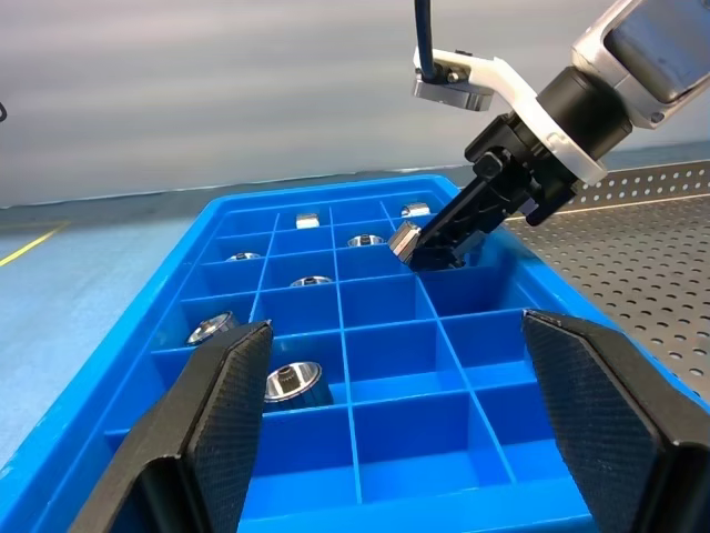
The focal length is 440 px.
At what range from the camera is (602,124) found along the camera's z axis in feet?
0.68

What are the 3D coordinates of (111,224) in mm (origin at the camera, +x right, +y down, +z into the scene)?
(-320, -59, 564)

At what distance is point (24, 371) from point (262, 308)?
174 millimetres

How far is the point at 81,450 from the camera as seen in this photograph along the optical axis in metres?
0.16

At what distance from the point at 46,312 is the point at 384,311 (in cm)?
29.6

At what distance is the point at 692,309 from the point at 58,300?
50.1 centimetres

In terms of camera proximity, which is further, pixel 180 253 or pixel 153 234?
pixel 153 234

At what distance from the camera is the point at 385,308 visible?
0.924 ft

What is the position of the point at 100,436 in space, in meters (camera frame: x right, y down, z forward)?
(-0.103, 0.067, 0.174)

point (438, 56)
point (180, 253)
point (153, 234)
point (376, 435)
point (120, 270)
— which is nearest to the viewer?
point (376, 435)

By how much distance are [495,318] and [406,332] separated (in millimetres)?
48

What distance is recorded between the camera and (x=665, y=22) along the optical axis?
0.18m

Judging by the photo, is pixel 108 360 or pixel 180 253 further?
pixel 180 253

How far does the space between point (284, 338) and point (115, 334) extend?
0.270 ft

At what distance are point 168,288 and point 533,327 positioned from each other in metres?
0.23

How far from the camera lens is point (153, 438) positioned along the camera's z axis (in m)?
0.06

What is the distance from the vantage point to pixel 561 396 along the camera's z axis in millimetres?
87

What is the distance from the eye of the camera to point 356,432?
18.3cm

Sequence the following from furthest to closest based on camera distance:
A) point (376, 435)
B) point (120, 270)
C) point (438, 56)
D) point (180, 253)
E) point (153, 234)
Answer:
point (153, 234), point (120, 270), point (180, 253), point (438, 56), point (376, 435)

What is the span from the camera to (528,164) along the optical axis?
0.728ft

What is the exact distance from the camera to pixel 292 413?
178 millimetres

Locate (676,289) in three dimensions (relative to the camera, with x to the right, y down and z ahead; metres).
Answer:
(0.231, 0.014, 0.313)

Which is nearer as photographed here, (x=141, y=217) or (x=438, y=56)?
(x=438, y=56)
